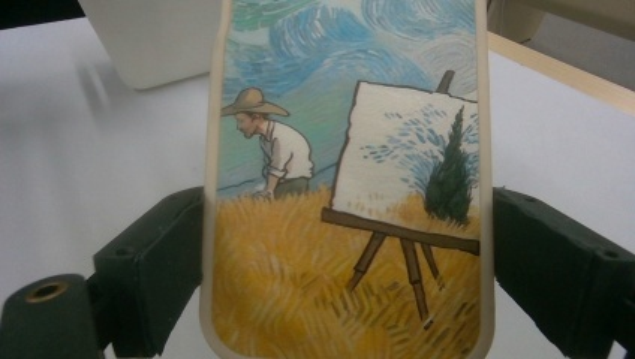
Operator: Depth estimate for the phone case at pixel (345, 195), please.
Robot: ~0.077m
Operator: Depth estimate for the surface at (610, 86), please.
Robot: ~0.373m
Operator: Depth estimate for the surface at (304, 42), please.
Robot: ~0.081m
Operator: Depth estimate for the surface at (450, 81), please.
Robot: ~0.081m
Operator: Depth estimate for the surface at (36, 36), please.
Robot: ~0.389m
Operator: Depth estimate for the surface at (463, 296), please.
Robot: ~0.076m
